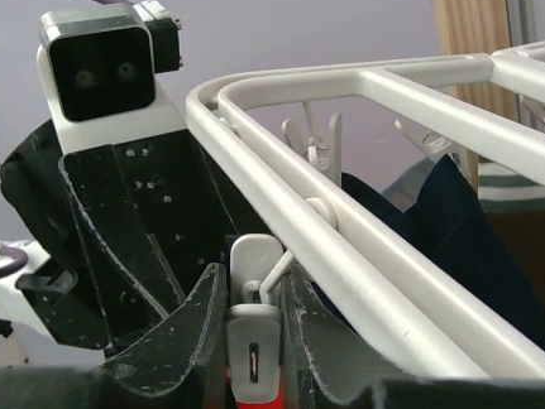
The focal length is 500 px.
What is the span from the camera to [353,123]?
2.585ft

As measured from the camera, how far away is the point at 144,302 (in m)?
0.20

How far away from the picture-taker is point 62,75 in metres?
0.20

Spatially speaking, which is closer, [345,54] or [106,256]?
[106,256]

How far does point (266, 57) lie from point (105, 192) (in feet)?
1.88

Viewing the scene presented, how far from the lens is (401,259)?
0.393ft

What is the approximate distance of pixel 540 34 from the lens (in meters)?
0.71

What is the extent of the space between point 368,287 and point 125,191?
11.7cm

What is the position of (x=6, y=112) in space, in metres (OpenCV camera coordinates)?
(-0.392, -0.135, 0.725)

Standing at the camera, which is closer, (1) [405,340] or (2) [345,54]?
(1) [405,340]

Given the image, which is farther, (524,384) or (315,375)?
(315,375)

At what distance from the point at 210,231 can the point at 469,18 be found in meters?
0.23

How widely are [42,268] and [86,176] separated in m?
0.18

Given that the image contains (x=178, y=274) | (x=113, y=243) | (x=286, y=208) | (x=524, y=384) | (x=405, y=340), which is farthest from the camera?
(x=178, y=274)

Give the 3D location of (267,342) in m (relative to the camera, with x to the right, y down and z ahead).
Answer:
(-0.001, 0.036, 0.127)

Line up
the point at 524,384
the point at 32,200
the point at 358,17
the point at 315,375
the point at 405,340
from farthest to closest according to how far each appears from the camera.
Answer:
the point at 358,17 → the point at 32,200 → the point at 405,340 → the point at 315,375 → the point at 524,384

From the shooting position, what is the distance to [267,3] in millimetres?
688

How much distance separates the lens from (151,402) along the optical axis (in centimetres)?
4.3

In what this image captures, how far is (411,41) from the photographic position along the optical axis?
73.2cm

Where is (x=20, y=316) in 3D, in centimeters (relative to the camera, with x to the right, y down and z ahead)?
(-18.8, 8.4, 36.6)

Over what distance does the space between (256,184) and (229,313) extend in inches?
1.90

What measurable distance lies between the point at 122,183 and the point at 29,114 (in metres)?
0.63

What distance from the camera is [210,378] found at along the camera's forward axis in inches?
2.92
